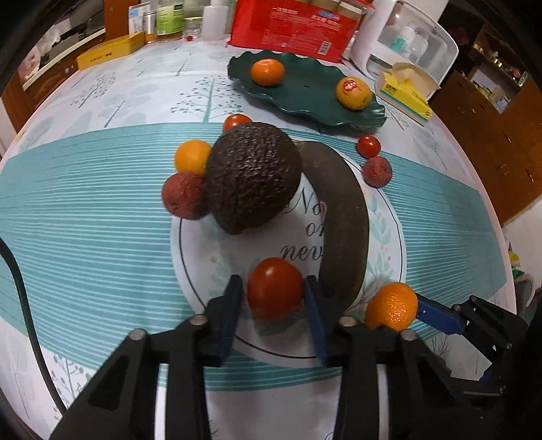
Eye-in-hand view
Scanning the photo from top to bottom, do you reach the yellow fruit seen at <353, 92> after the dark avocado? no
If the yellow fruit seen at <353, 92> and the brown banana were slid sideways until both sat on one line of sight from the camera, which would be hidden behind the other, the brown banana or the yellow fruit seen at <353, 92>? the yellow fruit
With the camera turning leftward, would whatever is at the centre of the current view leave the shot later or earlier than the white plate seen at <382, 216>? later
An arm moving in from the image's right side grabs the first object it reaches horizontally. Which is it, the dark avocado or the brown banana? the brown banana
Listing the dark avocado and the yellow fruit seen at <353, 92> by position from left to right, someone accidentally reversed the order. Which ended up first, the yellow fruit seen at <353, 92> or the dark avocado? the yellow fruit
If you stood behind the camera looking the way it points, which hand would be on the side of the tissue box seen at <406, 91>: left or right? right
